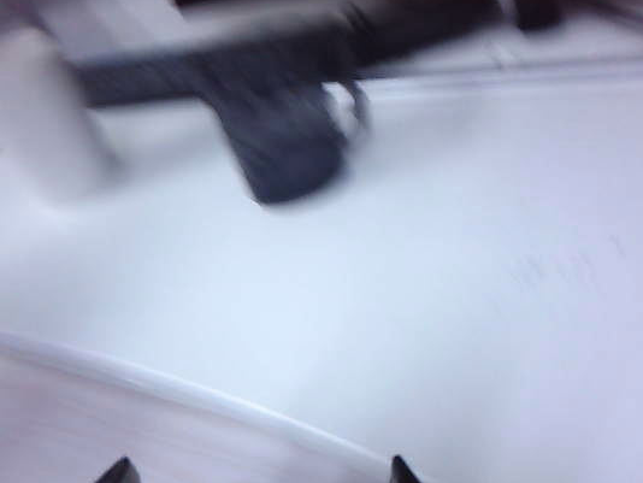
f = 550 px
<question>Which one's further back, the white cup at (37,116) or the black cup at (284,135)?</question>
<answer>Looks like the white cup.</answer>
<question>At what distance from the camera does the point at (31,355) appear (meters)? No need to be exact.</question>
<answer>The point at (31,355) sits about 0.32 m away.</answer>
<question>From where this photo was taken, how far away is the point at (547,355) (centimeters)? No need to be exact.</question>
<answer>The depth is 22 cm.</answer>
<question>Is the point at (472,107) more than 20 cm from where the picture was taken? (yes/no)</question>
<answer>Yes.</answer>
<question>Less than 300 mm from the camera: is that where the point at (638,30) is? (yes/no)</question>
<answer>No.</answer>
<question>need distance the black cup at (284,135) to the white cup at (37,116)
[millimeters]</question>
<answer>Somewhere around 207 mm.</answer>
